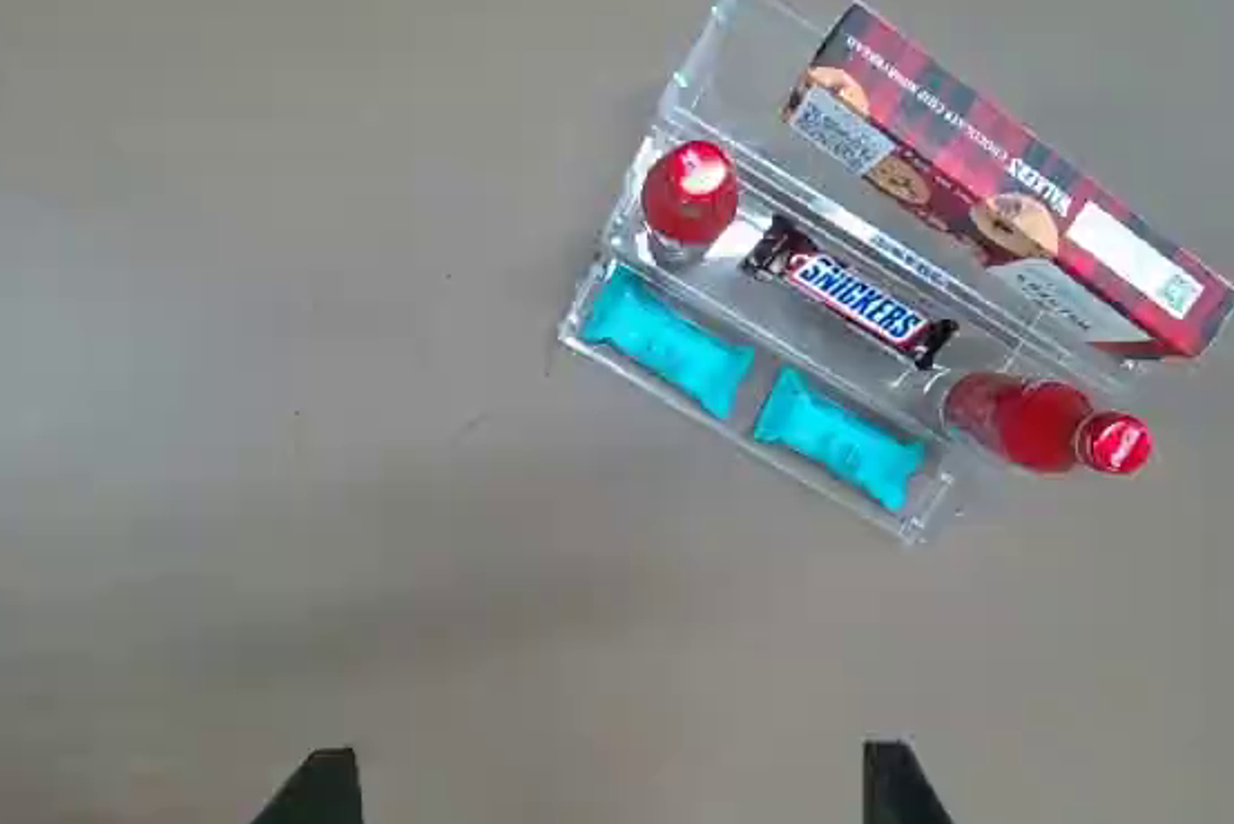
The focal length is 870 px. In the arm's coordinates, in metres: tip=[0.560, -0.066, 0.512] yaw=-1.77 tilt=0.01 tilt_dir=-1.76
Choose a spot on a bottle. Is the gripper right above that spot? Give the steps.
Bottle: at (1045, 427)
Spot straight below the gripper: (652, 443)
Error right in the image ≈ 0.207 m
Error up in the image ≈ 0.030 m
Image right, in the arm's axes = (cos(yaw), sin(yaw)) = (cos(-1.77), sin(-1.77)) = (-0.198, -0.980)
Image up, in the arm's axes = (-sin(yaw), cos(yaw)) = (0.980, -0.198)
Move = error right × image right + error up × image up = 0.207 × (-0.198, -0.980) + 0.030 × (0.980, -0.198) = (-0.012, -0.209) m
Target = tip + move = (0.560, -0.066) + (-0.012, -0.209) = (0.548, -0.275) m
Length of the move = √((-0.012)² + (-0.209)²) = 0.209 m
Lined up (within 0.02 m)? 0.209 ≥ 0.02, so no
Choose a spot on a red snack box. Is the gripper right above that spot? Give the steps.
Red snack box: at (929, 141)
Spot straight below the gripper: (652, 443)
Error right in the image ≈ 0.135 m
Error up in the image ≈ 0.167 m
Image right, in the arm's axes = (cos(yaw), sin(yaw)) = (cos(-1.77), sin(-1.77)) = (-0.198, -0.980)
Image up, in the arm's axes = (-sin(yaw), cos(yaw)) = (0.980, -0.198)
Move = error right × image right + error up × image up = 0.135 × (-0.198, -0.980) + 0.167 × (0.980, -0.198) = (0.137, -0.165) m
Target = tip + move = (0.560, -0.066) + (0.137, -0.165) = (0.697, -0.231) m
Length of the move = √(0.137² + (-0.165)²) = 0.214 m
Lined up (within 0.02 m)? 0.214 ≥ 0.02, so no
